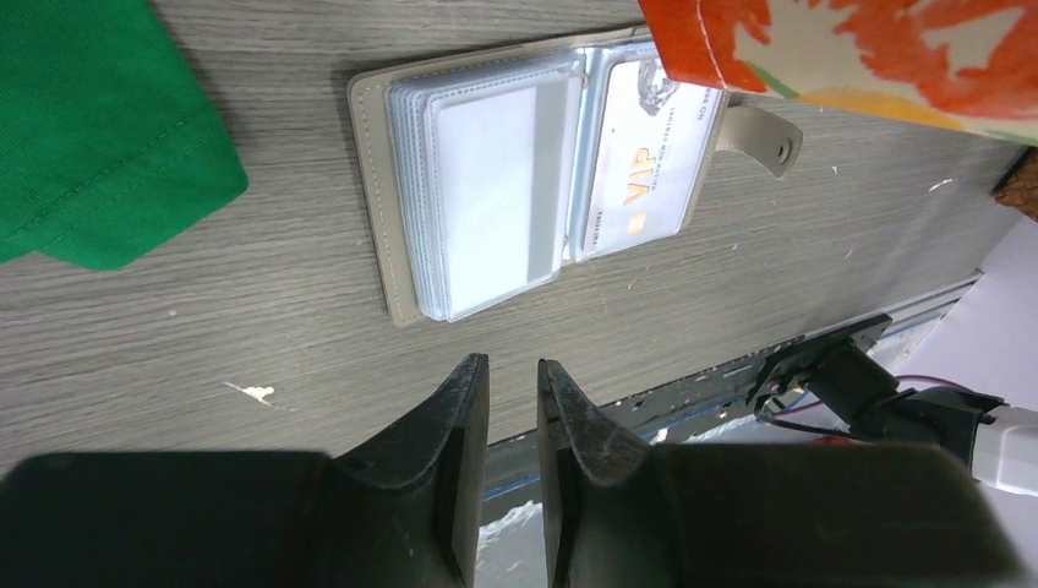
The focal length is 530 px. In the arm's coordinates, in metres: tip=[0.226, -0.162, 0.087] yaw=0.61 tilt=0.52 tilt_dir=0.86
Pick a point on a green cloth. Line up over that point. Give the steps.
Green cloth: at (120, 164)
Spot straight below the gripper: (428, 247)
Offset right in the picture ~ -0.074 m
Offset up in the picture ~ 0.052 m
Picture right, in the arm's axes = (cos(yaw), sin(yaw)) = (cos(0.61), sin(0.61)) = (0.820, 0.573)
Picture up, in the arm's axes = (-sin(yaw), cos(yaw)) = (-0.573, 0.820)
Move = offset right * picture right + offset up * picture up = -0.074 * (0.820, 0.573) + 0.052 * (-0.573, 0.820) = (-0.090, 0.000) m
New position = tip + move = (0.226, -0.162) + (-0.090, 0.000) = (0.136, -0.162) m
Length of the move = sqrt((-0.090)**2 + 0.000**2) = 0.090 m
Lined up before the move (within 0.02 m)? 0.090 >= 0.02, so no
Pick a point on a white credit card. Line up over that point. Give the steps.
White credit card: at (657, 119)
Spot straight below the gripper: (428, 247)
Offset right in the picture ~ 0.099 m
Offset up in the picture ~ 0.025 m
Picture right, in the arm's axes = (cos(yaw), sin(yaw)) = (cos(0.61), sin(0.61)) = (0.820, 0.573)
Picture up, in the arm's axes = (-sin(yaw), cos(yaw)) = (-0.573, 0.820)
Move = offset right * picture right + offset up * picture up = 0.099 * (0.820, 0.573) + 0.025 * (-0.573, 0.820) = (0.067, 0.077) m
New position = tip + move = (0.226, -0.162) + (0.067, 0.077) = (0.293, -0.085) m
Length of the move = sqrt(0.067**2 + 0.077**2) = 0.102 m
Lined up before the move (within 0.02 m)? 0.102 >= 0.02, so no
